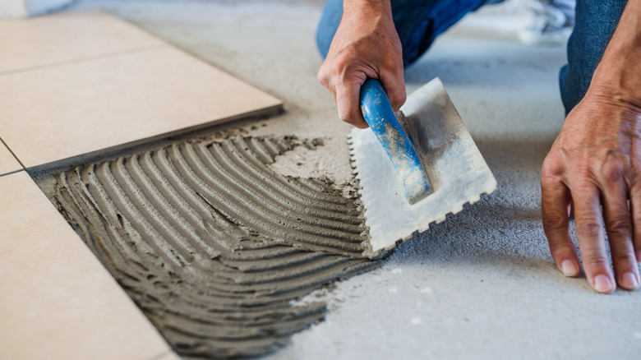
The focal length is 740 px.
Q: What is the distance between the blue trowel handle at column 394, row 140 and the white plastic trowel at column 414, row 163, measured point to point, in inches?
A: 1.3
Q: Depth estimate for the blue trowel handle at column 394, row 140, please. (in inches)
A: 31.1
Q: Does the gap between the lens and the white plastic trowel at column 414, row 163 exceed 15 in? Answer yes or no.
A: Yes.
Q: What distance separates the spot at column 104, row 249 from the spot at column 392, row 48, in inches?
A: 14.9
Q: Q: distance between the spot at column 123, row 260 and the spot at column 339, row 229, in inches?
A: 9.0
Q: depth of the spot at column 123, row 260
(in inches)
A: 29.5
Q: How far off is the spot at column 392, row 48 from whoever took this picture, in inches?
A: 32.5
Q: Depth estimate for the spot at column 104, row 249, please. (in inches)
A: 30.1
